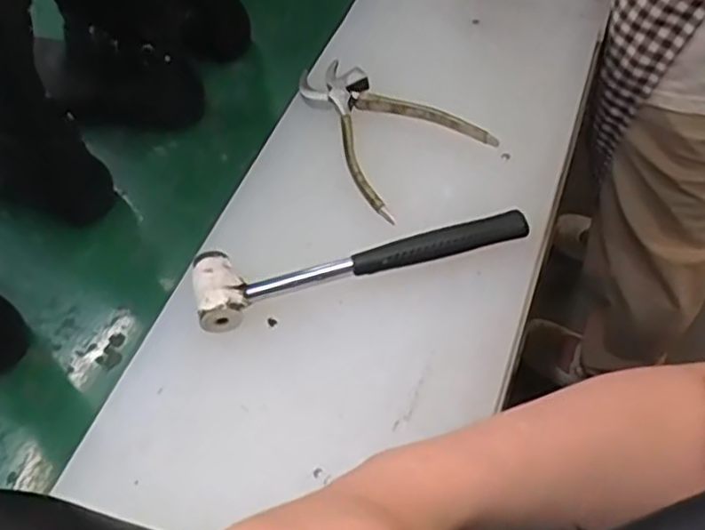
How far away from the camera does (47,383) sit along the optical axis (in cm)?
52.5

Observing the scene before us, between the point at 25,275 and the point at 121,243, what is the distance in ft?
0.28

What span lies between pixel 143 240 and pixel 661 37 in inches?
19.71

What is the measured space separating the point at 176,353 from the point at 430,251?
0.619 feet

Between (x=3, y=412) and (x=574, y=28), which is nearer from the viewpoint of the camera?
(x=3, y=412)

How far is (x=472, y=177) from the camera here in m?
0.54

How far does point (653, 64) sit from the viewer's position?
2.051 feet

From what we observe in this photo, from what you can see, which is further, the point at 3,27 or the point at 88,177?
the point at 88,177

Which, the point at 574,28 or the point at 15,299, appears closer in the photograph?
the point at 15,299

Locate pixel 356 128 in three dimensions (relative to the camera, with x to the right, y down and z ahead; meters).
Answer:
(0.003, -0.115, 0.580)

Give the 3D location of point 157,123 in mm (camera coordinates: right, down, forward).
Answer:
(-186, -135, 654)

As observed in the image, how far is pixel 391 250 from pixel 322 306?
0.06m

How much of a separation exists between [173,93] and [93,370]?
0.26 metres

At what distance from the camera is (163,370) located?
462 mm

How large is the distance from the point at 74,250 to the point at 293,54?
34.8 cm

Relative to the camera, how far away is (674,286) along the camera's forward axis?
0.94 meters

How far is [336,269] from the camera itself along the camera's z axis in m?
0.48

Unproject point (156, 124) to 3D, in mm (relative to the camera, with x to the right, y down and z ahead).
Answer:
(-186, -134, 654)

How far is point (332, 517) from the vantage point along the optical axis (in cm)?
20.3

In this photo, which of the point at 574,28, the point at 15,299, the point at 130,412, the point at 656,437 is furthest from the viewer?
the point at 574,28

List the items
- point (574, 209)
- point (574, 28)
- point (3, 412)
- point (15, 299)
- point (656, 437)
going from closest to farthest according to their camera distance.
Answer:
1. point (656, 437)
2. point (3, 412)
3. point (15, 299)
4. point (574, 28)
5. point (574, 209)

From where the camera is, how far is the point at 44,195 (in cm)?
60.1

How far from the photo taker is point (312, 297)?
483mm
